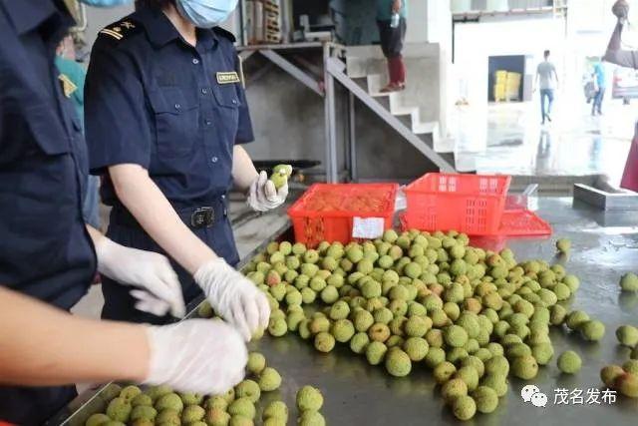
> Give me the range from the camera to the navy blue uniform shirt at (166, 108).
1.73 metres
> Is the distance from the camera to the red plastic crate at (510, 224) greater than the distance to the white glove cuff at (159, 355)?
yes
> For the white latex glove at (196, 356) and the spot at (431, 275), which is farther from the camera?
the spot at (431, 275)
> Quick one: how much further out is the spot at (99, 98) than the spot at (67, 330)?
0.53 metres
